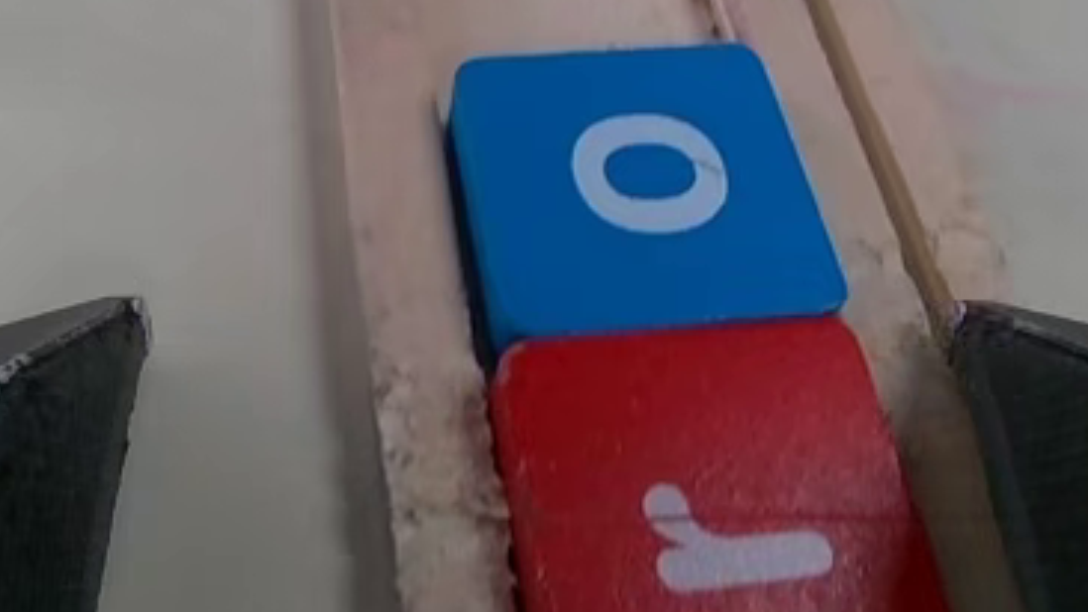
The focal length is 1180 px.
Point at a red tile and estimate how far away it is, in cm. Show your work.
Location: (723, 557)
Endpoints: (516, 558), (907, 498)
Span in pixels = √((907 - 516)² + (558 - 498)²) = 396 px
Actual span ≈ 3.1 cm
Depth = focal length · actual span / span in pixels = 1180 · 3.1 / 396 = 9.2 cm
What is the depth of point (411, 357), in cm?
9.8
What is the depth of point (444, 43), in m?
0.123
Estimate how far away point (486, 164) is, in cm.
10.4
